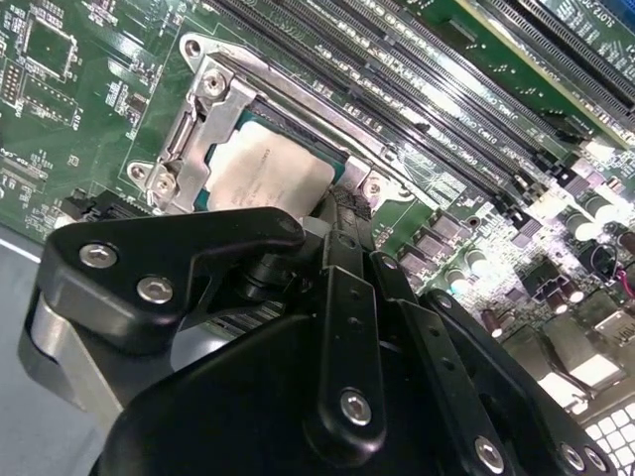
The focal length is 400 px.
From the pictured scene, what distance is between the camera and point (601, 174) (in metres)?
0.147

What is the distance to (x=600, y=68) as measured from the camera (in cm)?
12.2

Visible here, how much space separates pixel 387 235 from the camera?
16.7cm

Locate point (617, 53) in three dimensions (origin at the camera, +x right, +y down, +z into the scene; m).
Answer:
(0.099, -0.060, 0.127)

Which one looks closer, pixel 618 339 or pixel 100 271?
pixel 100 271

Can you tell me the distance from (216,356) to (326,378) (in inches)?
0.77

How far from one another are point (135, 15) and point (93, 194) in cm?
7.6

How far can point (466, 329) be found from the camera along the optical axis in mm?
108

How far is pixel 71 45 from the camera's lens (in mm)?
139

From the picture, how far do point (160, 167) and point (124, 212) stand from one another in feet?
0.095

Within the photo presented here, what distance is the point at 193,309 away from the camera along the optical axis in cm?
9.2

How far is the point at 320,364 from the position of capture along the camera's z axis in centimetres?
6.8

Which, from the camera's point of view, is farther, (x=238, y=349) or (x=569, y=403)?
(x=569, y=403)

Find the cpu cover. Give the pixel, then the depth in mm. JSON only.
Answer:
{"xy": [214, 103], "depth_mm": 140}

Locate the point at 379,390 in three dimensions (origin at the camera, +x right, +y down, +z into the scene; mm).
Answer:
(11, 27, 68)

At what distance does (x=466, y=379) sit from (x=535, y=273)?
0.110 meters

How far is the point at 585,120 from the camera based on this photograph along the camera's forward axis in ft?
0.370

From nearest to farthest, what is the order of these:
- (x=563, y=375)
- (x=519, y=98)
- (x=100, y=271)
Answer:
(x=100, y=271), (x=519, y=98), (x=563, y=375)
